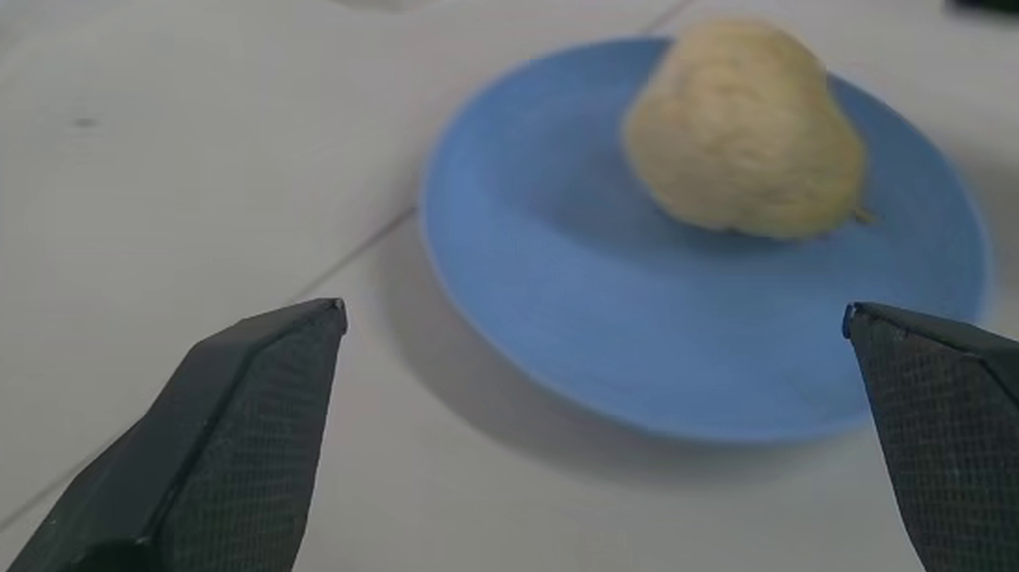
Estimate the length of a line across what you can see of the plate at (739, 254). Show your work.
Physical span ≈ 18.0 cm
Edges: (426, 183), (982, 310)
Span in the image = √((982 - 426)² + (310 - 183)²) = 570 px
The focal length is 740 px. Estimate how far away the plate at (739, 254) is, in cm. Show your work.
Distance from the camera = focal length × physical span / span in the image = 740 × 18.0 / 570 = 23.4 cm
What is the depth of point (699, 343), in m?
0.223
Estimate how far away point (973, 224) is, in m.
0.236
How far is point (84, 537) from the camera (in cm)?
5.5
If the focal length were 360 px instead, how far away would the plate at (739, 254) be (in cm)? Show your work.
Distance from the camera = focal length × physical span / span in the image = 360 × 18.0 / 570 = 11.4 cm
